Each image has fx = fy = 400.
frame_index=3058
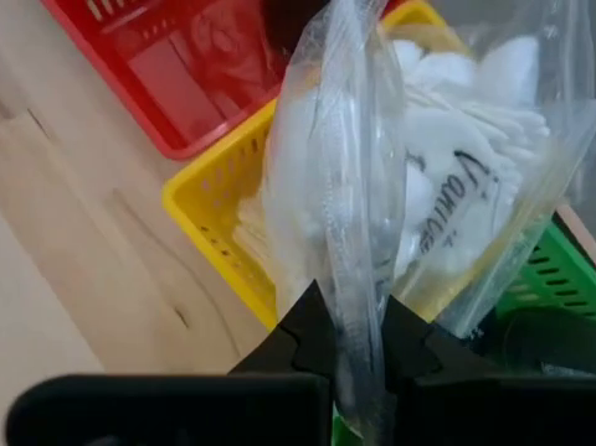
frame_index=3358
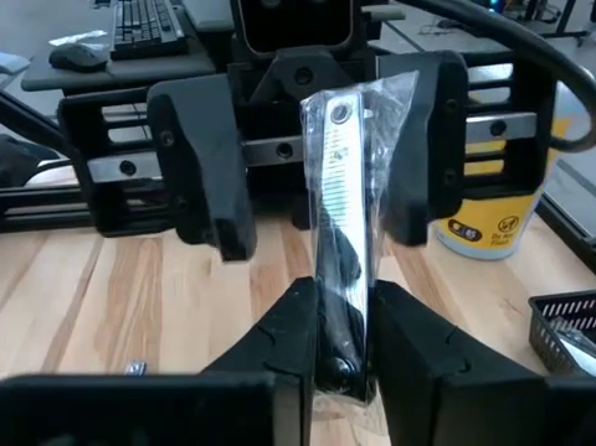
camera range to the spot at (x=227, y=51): 81.4 cm
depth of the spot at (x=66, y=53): 77.5 cm
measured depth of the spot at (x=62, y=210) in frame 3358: 53.3 cm
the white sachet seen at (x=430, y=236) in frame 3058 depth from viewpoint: 15.2 cm
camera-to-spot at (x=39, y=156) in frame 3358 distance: 65.2 cm
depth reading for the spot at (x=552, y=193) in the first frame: 16.1 cm
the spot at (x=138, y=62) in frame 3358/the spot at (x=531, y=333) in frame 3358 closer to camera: the spot at (x=531, y=333) in frame 3358
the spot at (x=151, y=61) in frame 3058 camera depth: 22.8 cm
